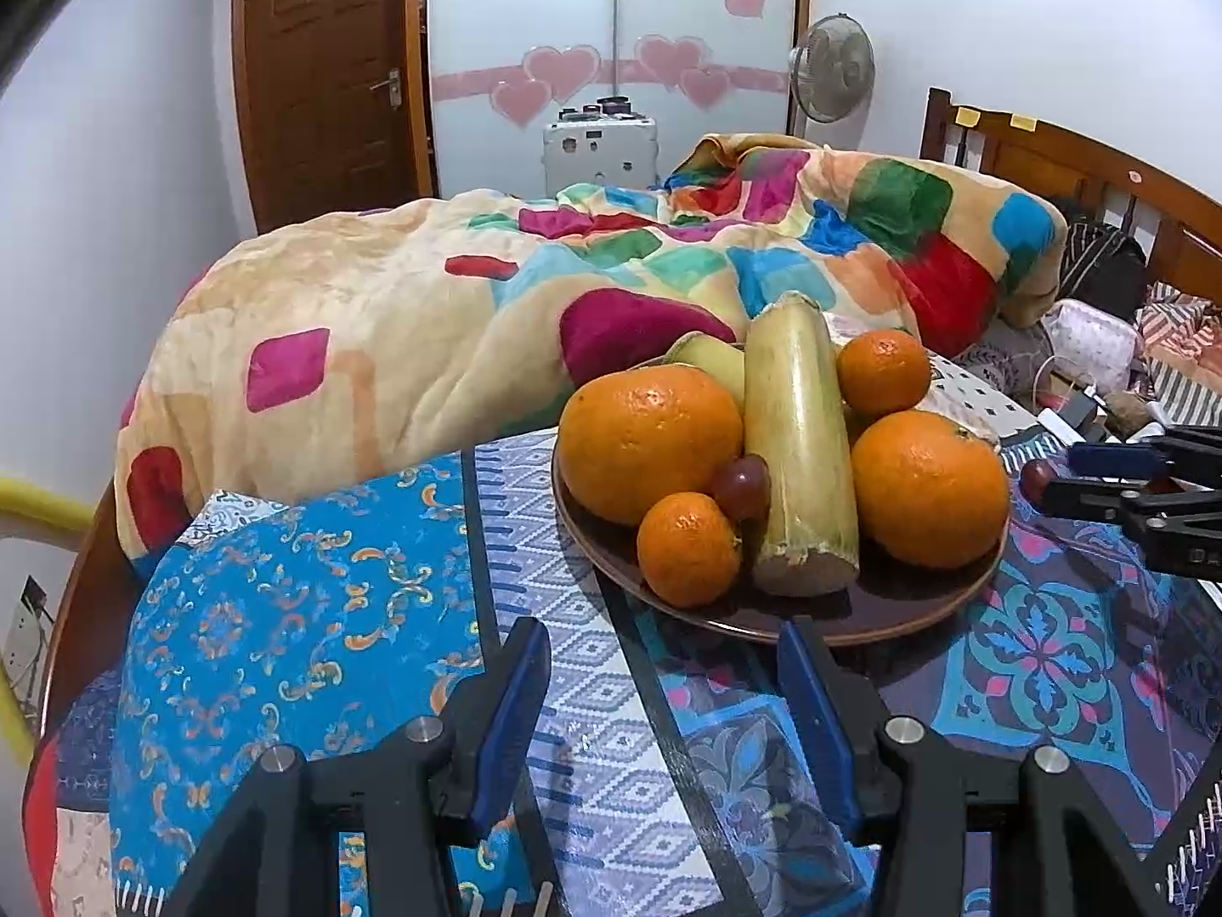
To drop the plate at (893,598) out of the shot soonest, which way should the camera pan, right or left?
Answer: Left.
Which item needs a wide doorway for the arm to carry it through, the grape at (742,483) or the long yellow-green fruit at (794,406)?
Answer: The long yellow-green fruit.
